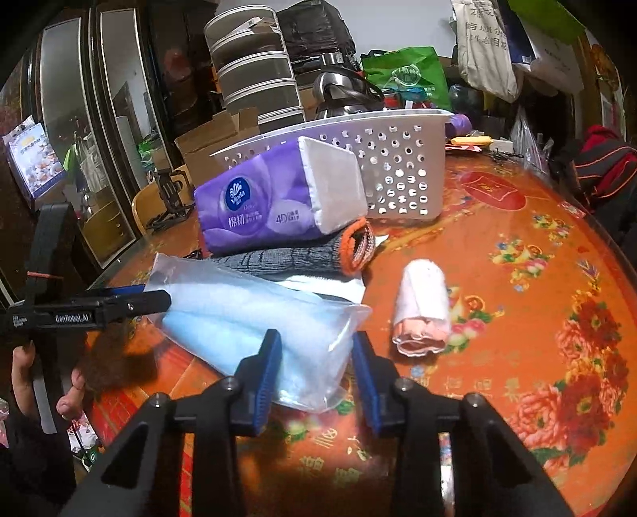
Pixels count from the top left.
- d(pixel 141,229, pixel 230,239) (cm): 54.9
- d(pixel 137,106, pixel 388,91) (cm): 188.9
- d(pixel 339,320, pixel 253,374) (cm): 5.3
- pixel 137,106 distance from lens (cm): 117.7
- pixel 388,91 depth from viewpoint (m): 0.521
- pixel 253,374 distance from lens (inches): 3.4
